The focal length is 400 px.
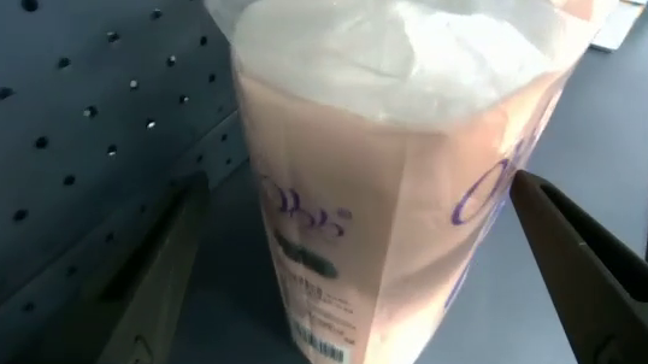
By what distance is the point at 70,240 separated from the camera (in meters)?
0.211

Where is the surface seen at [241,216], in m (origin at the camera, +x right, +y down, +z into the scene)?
(-0.061, 0.026, 0.288)

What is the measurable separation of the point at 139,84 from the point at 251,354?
162 millimetres

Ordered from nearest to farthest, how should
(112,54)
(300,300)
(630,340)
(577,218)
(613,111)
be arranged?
(630,340), (577,218), (300,300), (112,54), (613,111)

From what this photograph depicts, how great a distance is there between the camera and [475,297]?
24.4 centimetres

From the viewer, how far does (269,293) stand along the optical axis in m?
0.250

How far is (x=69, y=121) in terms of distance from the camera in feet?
0.613

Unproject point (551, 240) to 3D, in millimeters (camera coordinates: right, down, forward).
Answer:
(59, 15, 101)

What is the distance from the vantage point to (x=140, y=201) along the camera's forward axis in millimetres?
242

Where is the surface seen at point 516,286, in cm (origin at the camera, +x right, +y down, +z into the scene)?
(12.3, 6.7, 24.7)

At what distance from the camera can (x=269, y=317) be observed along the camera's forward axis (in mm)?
239

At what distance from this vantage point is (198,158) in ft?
0.883

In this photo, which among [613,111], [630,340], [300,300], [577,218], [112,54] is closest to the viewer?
[630,340]

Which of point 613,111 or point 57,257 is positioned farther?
point 613,111

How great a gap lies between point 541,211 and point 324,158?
0.065m

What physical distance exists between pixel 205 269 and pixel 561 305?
218mm

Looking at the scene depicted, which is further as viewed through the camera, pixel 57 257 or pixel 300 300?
pixel 57 257

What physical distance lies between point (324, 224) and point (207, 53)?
18.0 centimetres

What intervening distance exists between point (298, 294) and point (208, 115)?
6.31 inches

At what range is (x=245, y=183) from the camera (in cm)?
30.5

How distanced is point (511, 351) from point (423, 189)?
18.8 centimetres

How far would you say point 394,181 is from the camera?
0.082 metres

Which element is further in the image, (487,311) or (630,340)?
(487,311)
